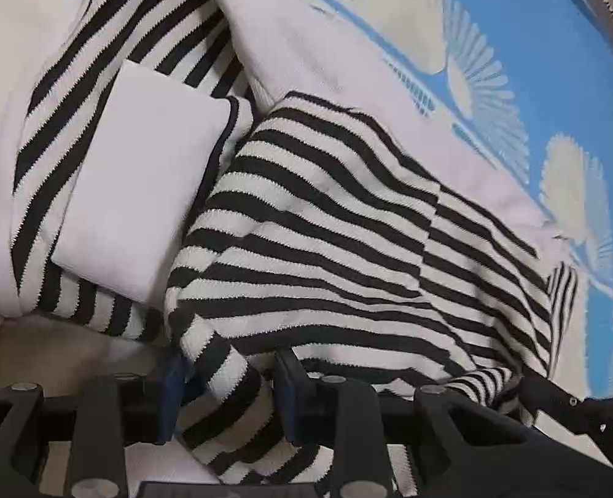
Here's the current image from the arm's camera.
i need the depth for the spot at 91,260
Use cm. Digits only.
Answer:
16.2
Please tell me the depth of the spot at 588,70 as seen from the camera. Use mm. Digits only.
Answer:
647
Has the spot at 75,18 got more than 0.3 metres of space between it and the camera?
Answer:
no
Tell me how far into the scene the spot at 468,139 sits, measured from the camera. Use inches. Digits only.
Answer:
14.3
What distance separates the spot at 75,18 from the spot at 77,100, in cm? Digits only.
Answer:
5.4
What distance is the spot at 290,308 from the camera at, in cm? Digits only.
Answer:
18.6
